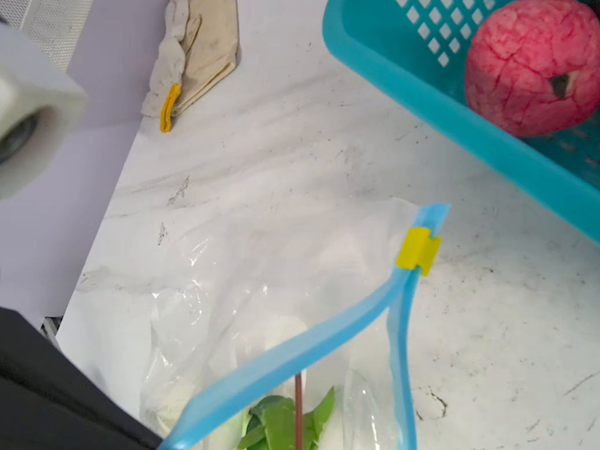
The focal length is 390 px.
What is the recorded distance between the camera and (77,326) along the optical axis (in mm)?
576

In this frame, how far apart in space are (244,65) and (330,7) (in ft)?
0.83

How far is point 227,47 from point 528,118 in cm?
39.1

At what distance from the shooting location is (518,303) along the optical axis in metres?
0.23

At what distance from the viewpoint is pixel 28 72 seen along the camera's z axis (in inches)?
3.18

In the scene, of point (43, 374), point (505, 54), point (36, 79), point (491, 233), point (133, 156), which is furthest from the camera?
point (133, 156)

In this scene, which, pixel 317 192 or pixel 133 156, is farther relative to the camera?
pixel 133 156

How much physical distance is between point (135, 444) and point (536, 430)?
0.688ft

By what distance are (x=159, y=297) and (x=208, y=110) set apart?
0.737 ft

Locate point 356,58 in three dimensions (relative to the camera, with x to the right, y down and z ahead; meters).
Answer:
(0.030, -0.083, 0.218)

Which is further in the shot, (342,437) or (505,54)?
(342,437)

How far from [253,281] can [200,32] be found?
358 mm

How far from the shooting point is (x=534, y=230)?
23.6 cm

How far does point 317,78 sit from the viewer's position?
15.40 inches

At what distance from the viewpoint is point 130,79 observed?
63.2cm

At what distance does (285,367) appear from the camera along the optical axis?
0.11m

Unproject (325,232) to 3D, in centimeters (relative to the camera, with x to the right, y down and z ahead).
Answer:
(2.2, 0.7, 33.4)

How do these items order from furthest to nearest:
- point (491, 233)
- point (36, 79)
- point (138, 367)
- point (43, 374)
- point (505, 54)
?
point (138, 367) > point (491, 233) > point (505, 54) > point (43, 374) > point (36, 79)

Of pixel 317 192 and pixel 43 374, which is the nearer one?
pixel 43 374

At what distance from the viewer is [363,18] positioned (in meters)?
0.24

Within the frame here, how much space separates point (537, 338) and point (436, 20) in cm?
19.8

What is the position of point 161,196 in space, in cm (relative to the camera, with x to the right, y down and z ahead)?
(-18.2, -3.3, 51.6)

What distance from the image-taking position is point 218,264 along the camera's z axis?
0.41 meters
